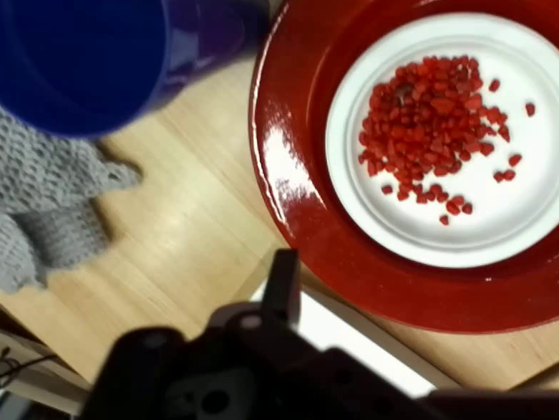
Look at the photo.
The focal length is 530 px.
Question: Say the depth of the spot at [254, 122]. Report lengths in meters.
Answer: 0.320 m.

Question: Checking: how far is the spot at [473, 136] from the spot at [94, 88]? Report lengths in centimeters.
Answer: 20.2 cm.

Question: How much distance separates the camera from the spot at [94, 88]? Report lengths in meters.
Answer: 0.243 m.

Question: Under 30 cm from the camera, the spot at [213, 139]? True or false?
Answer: False.

